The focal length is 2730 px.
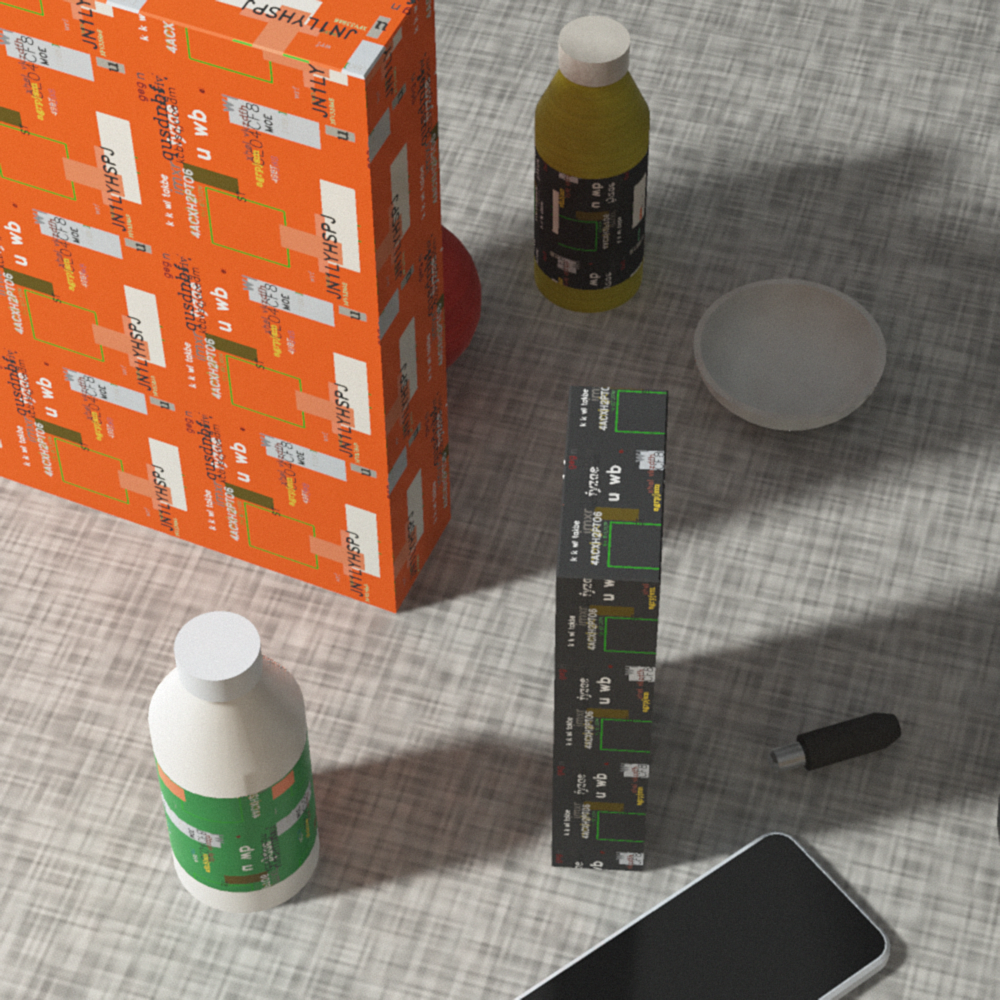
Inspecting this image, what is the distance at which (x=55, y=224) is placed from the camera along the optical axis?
1027 mm

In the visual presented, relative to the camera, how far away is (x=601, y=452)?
0.942m

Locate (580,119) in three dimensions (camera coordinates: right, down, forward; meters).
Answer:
(0.034, -0.161, 1.153)

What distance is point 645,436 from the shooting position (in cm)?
94.6

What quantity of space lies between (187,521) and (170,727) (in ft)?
0.614

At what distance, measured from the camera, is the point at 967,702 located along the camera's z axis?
1.096 metres

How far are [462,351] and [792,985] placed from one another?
0.329 meters

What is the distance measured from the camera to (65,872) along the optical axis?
3.437 feet

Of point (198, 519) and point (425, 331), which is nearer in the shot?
point (425, 331)

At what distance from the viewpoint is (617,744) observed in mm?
980

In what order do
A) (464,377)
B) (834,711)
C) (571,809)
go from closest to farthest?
(571,809) < (834,711) < (464,377)

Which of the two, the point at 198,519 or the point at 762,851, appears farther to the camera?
the point at 198,519

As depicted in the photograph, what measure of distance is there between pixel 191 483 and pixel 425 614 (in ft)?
0.362

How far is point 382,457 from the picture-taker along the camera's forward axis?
1.050 m

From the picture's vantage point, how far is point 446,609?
3.699 feet

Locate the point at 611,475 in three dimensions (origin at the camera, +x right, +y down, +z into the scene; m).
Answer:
(0.038, -0.008, 0.935)

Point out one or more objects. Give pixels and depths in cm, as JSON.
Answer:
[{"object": "box", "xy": [607, 624], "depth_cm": 92.6}, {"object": "bowl", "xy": [789, 353], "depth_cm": 121.2}]

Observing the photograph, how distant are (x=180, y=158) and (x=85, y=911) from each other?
28.9cm
